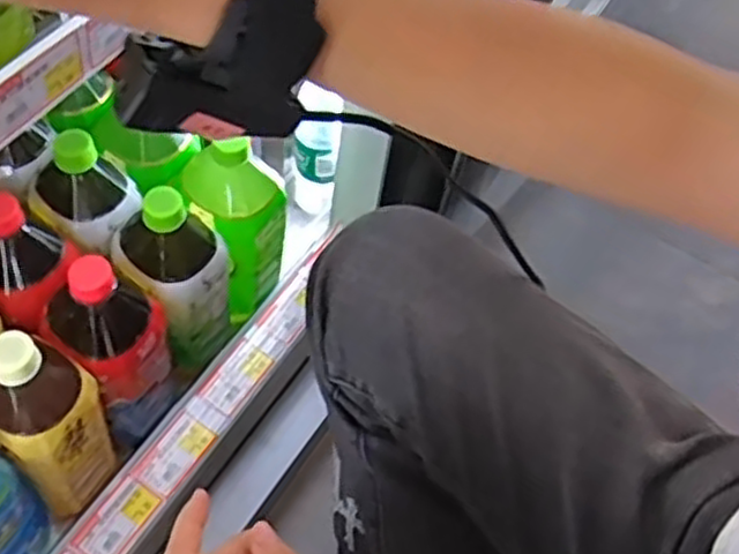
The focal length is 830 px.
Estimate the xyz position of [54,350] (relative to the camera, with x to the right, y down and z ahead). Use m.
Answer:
(-0.225, 0.052, 0.584)

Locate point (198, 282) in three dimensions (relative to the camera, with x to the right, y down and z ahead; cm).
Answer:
(-13.4, 0.4, 64.2)

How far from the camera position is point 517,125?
304mm

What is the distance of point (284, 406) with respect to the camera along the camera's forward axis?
0.823 metres

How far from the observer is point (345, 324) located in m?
0.552

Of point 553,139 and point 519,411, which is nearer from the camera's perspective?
point 553,139

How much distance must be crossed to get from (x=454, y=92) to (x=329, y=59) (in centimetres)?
4.7

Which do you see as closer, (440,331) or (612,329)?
(440,331)

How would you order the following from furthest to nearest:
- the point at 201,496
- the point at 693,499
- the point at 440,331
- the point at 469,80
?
the point at 440,331
the point at 693,499
the point at 201,496
the point at 469,80

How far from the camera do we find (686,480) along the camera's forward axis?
472 mm

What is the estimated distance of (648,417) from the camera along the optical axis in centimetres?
50.1

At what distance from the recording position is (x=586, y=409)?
49.8 cm

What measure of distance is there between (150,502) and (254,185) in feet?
0.916

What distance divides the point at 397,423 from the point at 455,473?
0.047 meters

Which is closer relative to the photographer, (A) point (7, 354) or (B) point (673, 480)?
(B) point (673, 480)

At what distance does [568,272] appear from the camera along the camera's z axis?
1.002 meters

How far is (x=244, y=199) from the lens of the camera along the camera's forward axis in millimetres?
693

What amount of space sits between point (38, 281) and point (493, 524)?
38.4cm

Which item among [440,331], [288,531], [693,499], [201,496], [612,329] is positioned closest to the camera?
[201,496]

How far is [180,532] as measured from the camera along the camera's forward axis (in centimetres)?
38.3

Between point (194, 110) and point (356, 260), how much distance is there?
0.849 ft

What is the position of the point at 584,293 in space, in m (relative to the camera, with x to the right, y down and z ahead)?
(0.255, 0.018, 1.009)

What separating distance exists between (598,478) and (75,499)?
0.410 metres
